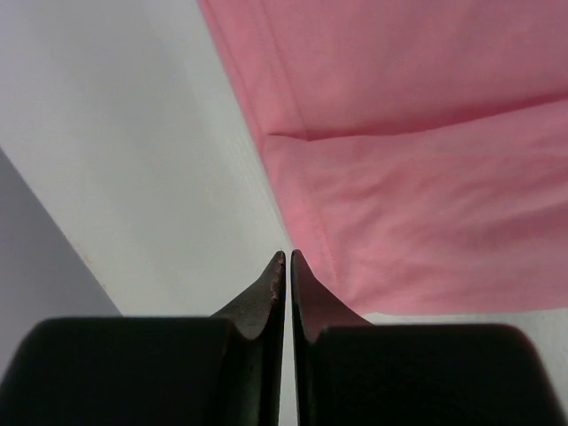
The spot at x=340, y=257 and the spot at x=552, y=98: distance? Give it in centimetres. 12.4 cm
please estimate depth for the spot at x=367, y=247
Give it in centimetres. 19.6 cm
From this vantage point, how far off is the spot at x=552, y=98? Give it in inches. 5.3 in
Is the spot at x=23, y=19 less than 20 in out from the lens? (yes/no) yes
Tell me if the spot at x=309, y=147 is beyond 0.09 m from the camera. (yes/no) yes
